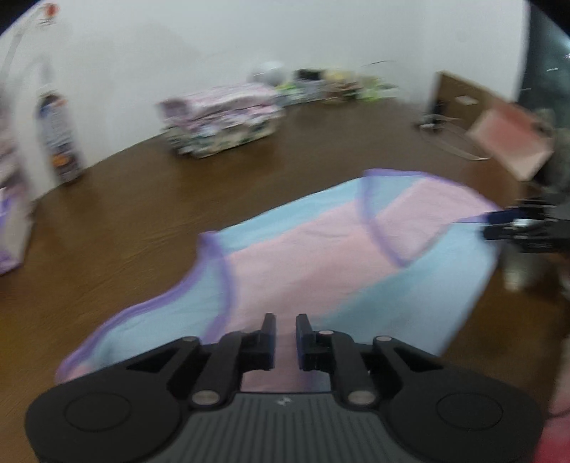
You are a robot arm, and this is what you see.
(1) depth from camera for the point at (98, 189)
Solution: 35.1 cm
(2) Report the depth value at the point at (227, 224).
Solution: 28.4 cm
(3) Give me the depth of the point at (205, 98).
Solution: 33.8 cm
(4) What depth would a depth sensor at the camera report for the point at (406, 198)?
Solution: 32.5 cm
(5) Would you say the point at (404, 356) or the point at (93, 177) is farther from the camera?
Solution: the point at (93, 177)
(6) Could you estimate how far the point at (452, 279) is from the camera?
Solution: 23.0 cm
